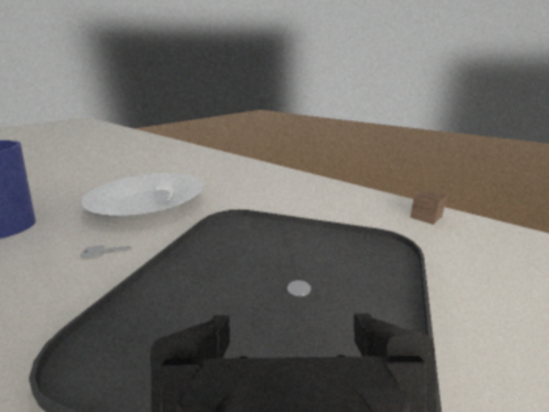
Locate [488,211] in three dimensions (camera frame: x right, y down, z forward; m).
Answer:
(1.344, 0.034, 1.903)

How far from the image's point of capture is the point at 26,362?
202mm

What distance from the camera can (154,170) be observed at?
56.0 cm

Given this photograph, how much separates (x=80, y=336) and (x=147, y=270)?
0.075m

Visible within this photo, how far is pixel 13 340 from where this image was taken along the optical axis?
0.717 feet

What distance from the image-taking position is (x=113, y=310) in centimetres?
23.8

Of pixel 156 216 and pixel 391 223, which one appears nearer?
pixel 391 223

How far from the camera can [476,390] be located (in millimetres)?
173

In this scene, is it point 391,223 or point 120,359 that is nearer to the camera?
point 120,359

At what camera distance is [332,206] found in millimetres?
408

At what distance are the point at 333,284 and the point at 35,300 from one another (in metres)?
0.241

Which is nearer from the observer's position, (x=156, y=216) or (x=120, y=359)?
(x=120, y=359)

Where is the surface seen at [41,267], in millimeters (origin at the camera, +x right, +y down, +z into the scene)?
(-216, 57, 297)

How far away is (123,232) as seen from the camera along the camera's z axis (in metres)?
0.356

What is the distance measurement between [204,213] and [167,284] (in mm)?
142

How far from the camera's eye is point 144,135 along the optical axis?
2.755 feet

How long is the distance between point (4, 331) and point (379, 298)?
0.898ft
